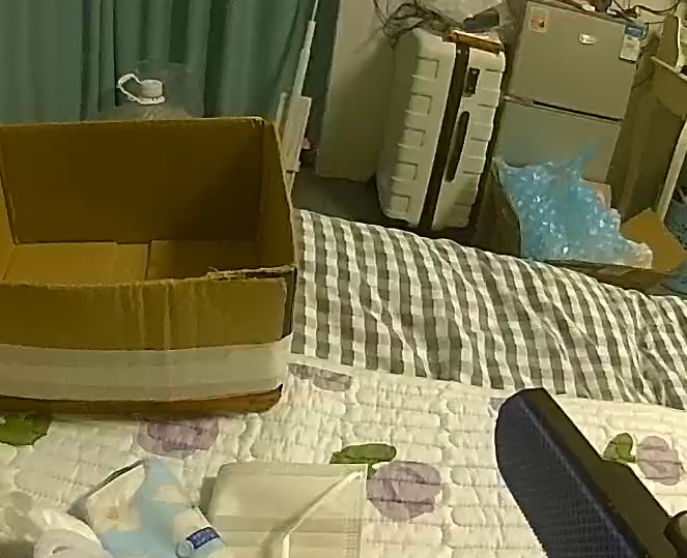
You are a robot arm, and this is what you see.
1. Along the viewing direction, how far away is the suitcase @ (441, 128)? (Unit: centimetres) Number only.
177.7
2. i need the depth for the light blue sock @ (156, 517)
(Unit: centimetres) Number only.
29.6
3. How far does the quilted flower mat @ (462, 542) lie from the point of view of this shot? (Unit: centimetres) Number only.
34.5
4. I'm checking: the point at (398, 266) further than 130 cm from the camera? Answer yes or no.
No
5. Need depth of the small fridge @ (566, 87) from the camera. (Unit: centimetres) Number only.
171.7
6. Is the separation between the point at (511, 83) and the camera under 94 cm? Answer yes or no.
No
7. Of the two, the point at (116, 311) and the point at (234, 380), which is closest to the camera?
point at (116, 311)
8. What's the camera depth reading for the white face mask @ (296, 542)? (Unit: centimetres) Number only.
30.0
